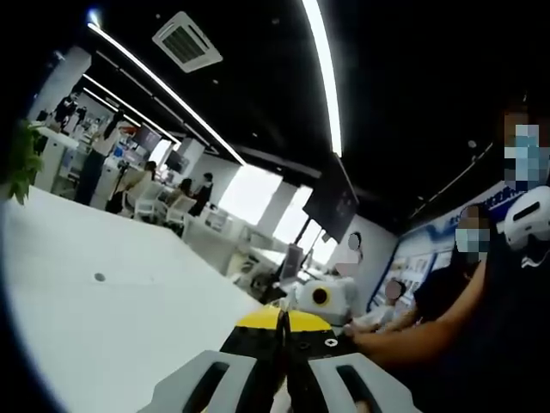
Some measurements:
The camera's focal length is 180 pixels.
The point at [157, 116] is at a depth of 166.6 in.
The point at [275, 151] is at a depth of 169.4 in.
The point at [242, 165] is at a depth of 225.2 in.
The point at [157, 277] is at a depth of 21.3 in.
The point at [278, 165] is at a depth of 182.0 in.
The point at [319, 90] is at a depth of 73.3 in.
